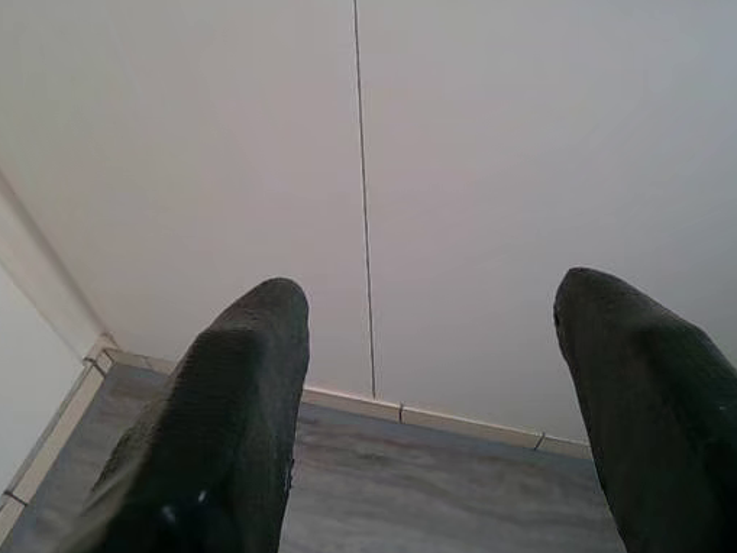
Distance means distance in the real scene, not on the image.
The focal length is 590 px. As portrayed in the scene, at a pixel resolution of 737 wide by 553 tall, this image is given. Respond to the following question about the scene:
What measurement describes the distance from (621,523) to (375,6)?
0.374 metres

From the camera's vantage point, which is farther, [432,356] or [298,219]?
[432,356]

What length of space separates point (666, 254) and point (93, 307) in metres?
0.741

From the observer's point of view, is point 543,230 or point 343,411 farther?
point 343,411

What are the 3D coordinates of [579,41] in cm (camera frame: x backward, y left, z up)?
(-36.4, -13.4, 15.0)

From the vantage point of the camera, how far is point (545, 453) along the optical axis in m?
0.867

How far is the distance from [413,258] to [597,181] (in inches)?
7.72

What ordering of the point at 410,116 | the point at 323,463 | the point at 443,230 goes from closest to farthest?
the point at 410,116, the point at 443,230, the point at 323,463

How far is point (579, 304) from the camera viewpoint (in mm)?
93

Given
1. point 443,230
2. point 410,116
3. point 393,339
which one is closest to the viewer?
point 410,116

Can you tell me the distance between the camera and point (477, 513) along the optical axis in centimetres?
82.0

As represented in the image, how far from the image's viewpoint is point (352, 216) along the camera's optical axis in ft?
1.821

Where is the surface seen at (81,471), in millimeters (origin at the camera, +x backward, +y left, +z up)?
(-866, 413, -280)

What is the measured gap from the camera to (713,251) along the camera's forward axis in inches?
18.53

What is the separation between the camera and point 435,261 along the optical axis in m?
0.575

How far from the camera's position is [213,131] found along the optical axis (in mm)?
509

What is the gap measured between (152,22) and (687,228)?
0.441 metres

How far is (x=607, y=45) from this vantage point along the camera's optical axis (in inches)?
14.18

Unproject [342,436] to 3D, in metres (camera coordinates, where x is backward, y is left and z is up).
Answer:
(-0.889, 0.039, -0.238)

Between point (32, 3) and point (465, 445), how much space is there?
746 mm

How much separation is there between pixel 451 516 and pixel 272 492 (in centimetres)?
81.6

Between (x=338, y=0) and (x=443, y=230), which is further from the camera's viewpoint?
(x=443, y=230)

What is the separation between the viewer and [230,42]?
17.04 inches
